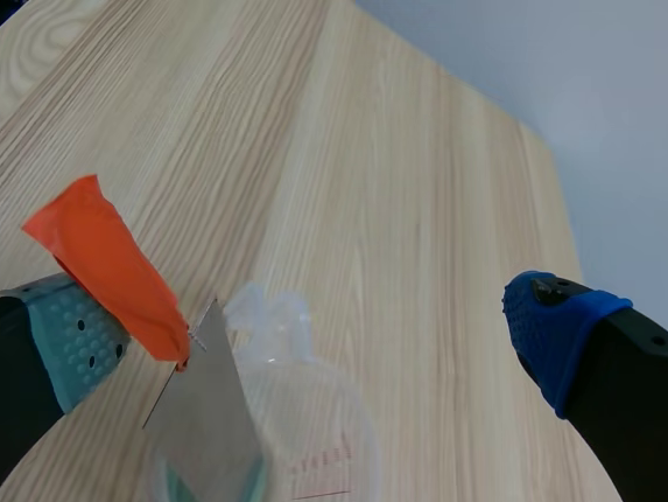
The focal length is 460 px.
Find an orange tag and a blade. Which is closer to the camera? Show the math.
Orange tag: pixel (79, 227), depth ≈ 8.5 cm
Blade: pixel (198, 425), depth ≈ 15.3 cm
Comparison: 8.5 < 15.3
Closer: orange tag
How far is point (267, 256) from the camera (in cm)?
32.3
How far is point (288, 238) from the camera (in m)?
0.34
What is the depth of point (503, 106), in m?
0.69
